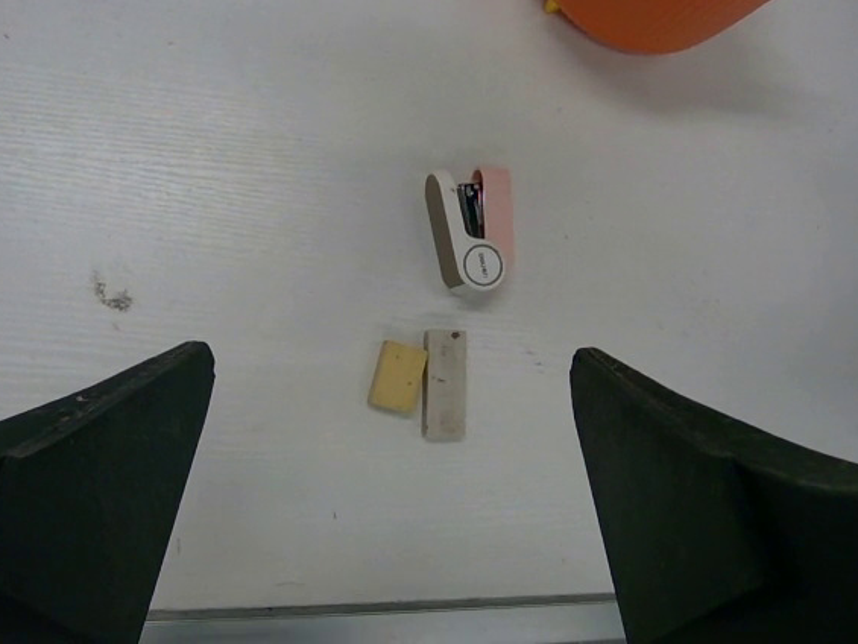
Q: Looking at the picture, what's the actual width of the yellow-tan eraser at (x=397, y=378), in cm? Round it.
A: Roughly 2 cm.
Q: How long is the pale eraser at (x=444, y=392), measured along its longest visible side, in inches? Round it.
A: About 2 in.
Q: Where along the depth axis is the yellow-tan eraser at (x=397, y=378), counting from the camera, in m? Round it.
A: 0.29 m, roughly.
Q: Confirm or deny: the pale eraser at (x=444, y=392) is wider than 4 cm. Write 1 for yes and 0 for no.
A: 0
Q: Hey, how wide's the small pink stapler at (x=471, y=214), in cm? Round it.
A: Probably around 4 cm.
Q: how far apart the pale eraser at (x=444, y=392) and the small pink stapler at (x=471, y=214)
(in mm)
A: My estimate is 90 mm.
